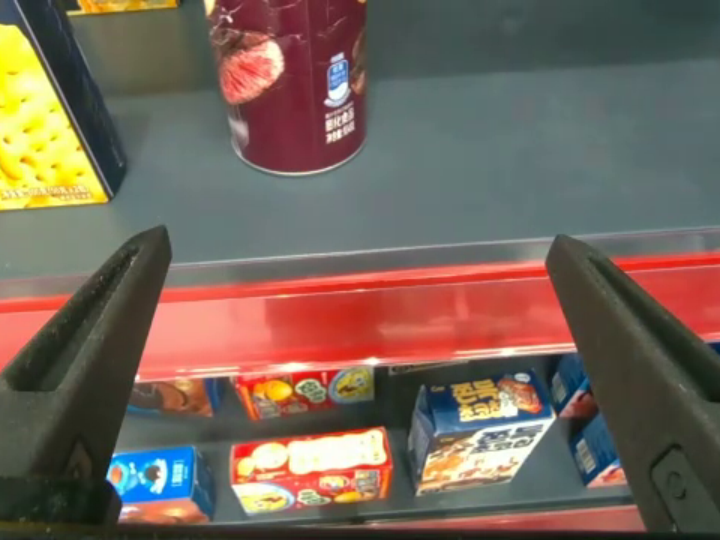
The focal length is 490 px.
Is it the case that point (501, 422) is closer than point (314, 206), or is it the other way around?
point (314, 206)

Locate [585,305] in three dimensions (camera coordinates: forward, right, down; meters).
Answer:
(0.110, 0.048, 0.008)

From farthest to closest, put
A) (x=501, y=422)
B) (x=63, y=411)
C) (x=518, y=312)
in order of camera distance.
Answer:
(x=501, y=422) → (x=518, y=312) → (x=63, y=411)

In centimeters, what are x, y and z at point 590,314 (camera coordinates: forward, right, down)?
(10.8, 4.8, 0.9)

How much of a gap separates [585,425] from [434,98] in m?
0.47

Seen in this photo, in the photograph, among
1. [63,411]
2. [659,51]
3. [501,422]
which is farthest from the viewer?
[501,422]

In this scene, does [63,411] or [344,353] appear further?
[344,353]

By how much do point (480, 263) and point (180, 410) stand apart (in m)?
0.46

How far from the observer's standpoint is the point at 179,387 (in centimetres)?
53.7

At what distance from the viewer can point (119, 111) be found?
0.26 metres

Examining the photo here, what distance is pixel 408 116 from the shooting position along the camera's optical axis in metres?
0.26

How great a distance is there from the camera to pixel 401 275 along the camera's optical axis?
0.672ft

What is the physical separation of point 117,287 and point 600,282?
9.9 cm

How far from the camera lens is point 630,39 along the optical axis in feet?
1.01

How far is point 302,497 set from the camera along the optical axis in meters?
0.48

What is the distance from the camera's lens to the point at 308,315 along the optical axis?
206mm

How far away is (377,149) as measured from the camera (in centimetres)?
24.1

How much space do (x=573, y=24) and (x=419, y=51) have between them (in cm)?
10.3

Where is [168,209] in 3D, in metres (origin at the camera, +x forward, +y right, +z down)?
(0.216, -0.087, -0.028)

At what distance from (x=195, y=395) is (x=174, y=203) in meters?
0.38

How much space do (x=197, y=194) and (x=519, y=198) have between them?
5.73 inches

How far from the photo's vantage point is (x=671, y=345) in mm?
93
